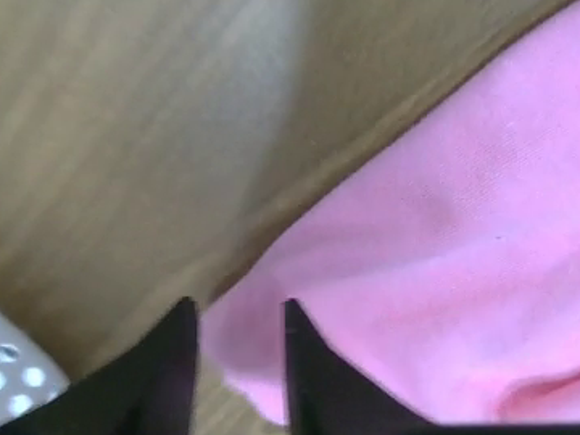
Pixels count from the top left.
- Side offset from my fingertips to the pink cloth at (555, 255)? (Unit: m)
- 0.07 m right
